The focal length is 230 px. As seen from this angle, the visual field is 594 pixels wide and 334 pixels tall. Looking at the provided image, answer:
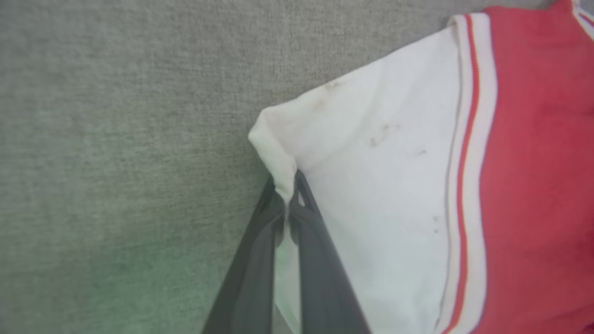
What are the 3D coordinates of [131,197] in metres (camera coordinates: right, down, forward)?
(-0.058, 0.011, 0.078)

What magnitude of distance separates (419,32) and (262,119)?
0.075m

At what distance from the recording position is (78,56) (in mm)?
65

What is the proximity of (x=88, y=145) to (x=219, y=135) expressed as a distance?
0.135ft

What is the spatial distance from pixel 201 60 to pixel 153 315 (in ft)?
0.335

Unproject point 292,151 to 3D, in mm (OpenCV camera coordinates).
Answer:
(-2, -6, 89)

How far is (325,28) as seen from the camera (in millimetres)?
81

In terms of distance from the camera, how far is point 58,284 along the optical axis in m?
0.079

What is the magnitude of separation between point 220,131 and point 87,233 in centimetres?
5.9

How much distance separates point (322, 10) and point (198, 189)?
79 millimetres

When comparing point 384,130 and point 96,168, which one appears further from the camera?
point 384,130

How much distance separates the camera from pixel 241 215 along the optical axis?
3.52 inches

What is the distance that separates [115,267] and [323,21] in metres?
0.119

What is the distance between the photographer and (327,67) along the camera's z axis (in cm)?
8.4

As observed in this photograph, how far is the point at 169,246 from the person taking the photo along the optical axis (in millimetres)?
85

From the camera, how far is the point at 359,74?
0.289ft

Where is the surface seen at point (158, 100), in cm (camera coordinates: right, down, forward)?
(-4.6, -2.2, 7.3)

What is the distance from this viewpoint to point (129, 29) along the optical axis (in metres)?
0.067

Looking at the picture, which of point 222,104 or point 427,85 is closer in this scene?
point 222,104

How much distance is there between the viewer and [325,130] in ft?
0.299
